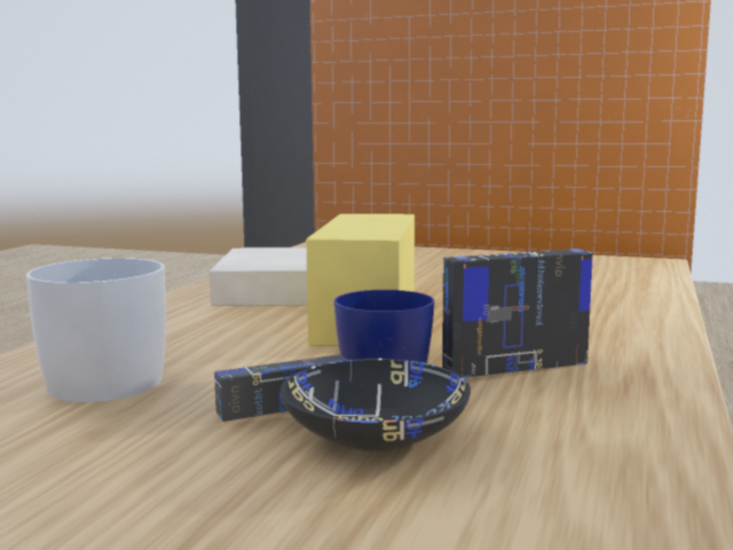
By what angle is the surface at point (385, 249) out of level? 90 degrees
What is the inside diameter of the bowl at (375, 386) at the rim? 0.111 m
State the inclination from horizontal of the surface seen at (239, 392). 90 degrees
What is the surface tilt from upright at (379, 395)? 55 degrees
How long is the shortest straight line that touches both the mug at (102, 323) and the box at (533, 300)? 0.206 m
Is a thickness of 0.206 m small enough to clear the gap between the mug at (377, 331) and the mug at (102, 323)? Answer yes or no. no
